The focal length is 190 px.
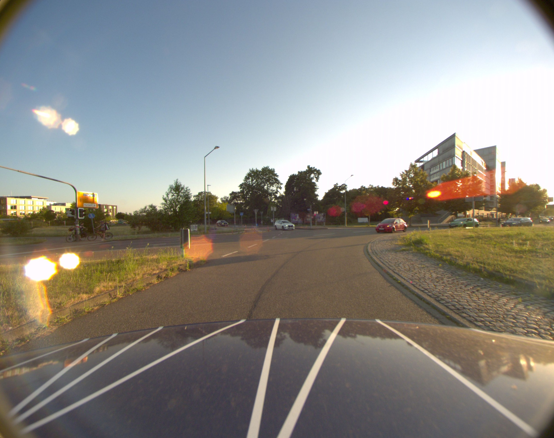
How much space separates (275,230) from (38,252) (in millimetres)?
23188

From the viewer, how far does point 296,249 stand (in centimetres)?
1049

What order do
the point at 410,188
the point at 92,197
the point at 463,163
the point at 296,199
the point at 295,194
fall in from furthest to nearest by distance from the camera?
1. the point at 463,163
2. the point at 295,194
3. the point at 296,199
4. the point at 410,188
5. the point at 92,197

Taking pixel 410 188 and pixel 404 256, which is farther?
pixel 410 188

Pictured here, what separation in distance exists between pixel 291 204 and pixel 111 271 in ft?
157

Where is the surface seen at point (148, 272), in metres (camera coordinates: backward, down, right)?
(-5.80, 1.52, -3.87)

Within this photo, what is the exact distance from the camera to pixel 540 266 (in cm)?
511

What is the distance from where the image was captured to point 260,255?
9.19 meters

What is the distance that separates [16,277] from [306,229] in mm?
27347

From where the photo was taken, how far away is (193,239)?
1821 centimetres

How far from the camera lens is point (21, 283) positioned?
490 centimetres

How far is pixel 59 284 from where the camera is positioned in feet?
15.4

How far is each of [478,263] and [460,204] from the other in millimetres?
43848

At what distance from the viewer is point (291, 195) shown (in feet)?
175

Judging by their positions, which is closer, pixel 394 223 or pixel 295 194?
pixel 394 223

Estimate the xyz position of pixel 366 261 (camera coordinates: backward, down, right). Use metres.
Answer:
(-7.33, 1.50, 3.34)

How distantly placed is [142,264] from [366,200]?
41.9 meters

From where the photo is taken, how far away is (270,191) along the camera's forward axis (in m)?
72.4

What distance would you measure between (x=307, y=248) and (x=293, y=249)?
2.49 ft

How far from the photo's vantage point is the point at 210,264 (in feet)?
24.4

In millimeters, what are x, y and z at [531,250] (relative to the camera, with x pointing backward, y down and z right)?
(-7185, 1096, 9357)

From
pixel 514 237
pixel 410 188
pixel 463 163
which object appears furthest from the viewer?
pixel 463 163

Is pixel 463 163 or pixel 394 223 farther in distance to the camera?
pixel 463 163
